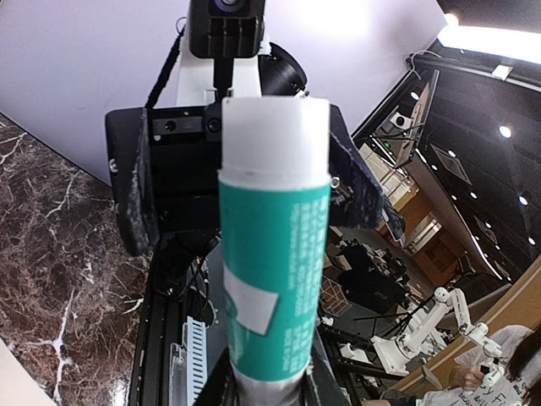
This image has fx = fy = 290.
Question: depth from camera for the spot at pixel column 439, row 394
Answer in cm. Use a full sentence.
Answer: Relative to the camera, the spot at pixel column 439, row 394 sits at a depth of 67.6 centimeters.

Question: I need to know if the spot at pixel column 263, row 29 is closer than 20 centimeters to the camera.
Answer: Yes

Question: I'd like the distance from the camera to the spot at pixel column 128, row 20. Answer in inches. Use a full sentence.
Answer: From where the picture was taken, the spot at pixel column 128, row 20 is about 20.1 inches away.

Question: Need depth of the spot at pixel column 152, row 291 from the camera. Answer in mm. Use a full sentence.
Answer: The distance between the lens and the spot at pixel column 152, row 291 is 485 millimeters.

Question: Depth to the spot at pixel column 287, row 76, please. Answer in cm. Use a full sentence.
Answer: The depth of the spot at pixel column 287, row 76 is 22.7 centimeters.

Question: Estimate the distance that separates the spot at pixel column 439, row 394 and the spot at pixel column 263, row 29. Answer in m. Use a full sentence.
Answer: Taking depth into account, the spot at pixel column 439, row 394 and the spot at pixel column 263, row 29 are 1.058 meters apart.

